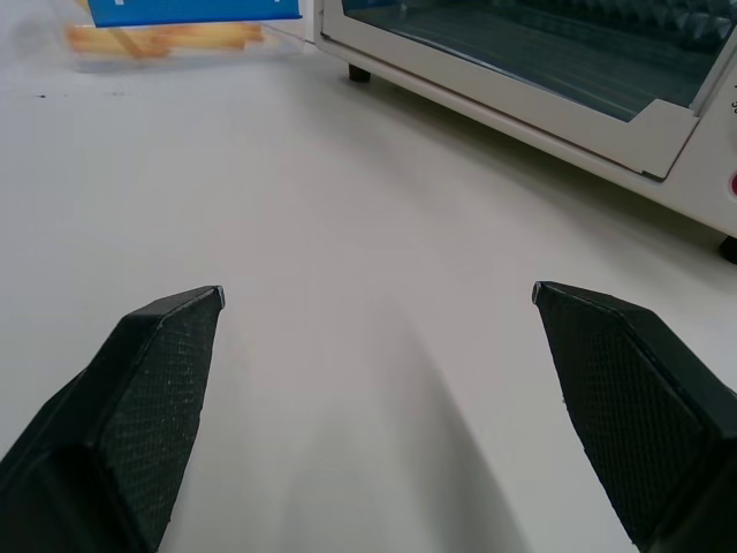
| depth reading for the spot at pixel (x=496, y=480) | 11.4 cm. |
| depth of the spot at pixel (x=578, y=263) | 19.7 cm. |
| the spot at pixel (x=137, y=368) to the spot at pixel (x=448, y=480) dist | 8.3 cm. |
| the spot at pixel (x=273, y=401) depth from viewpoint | 12.7 cm. |
